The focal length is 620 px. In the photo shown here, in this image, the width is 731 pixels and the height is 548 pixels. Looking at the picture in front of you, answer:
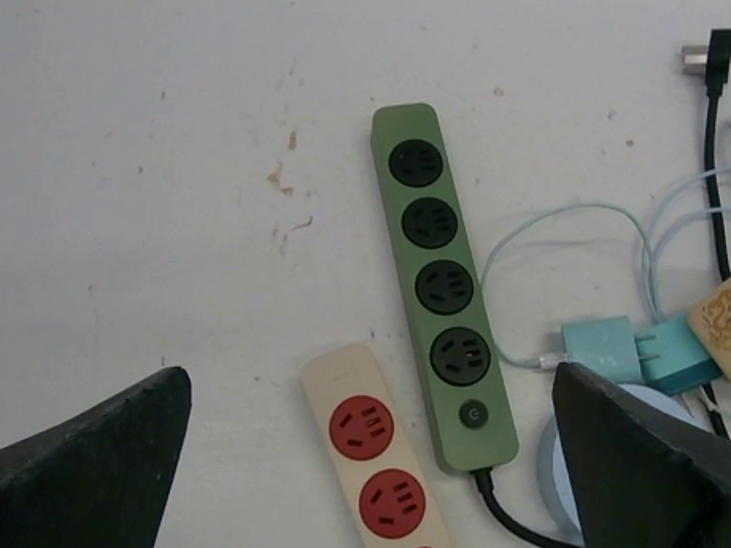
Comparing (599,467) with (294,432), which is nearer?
(599,467)

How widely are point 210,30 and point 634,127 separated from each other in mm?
336

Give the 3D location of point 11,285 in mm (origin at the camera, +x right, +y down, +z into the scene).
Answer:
(-226, 7, 410)

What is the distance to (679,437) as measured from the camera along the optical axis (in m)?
0.093

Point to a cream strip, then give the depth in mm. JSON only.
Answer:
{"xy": [394, 497], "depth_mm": 341}

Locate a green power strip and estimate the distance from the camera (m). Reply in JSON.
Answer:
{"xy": [439, 280], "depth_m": 0.385}

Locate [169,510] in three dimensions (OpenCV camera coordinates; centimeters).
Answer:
(-11.3, 13.7, 36.5)

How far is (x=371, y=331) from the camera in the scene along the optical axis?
40.4cm

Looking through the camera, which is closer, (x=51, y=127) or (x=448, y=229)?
(x=448, y=229)

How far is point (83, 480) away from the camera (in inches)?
3.95

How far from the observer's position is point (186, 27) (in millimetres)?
484

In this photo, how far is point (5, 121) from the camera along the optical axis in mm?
451

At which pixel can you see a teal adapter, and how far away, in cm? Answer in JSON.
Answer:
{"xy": [630, 353], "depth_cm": 36.7}

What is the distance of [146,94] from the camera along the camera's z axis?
0.462 metres

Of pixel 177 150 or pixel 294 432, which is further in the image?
pixel 177 150

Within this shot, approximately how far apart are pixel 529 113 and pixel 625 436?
1.323ft

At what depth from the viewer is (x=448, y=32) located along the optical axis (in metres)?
0.490

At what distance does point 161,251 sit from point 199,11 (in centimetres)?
20.2

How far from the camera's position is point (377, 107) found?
1.518ft

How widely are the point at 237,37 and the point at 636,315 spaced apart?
36.0cm
